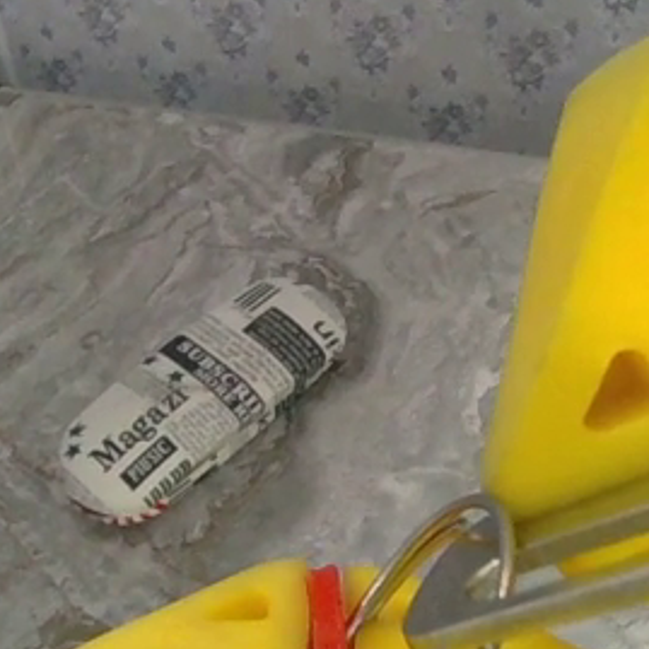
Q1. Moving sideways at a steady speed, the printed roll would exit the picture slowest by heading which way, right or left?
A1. right

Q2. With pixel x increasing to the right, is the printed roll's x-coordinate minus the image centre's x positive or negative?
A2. negative

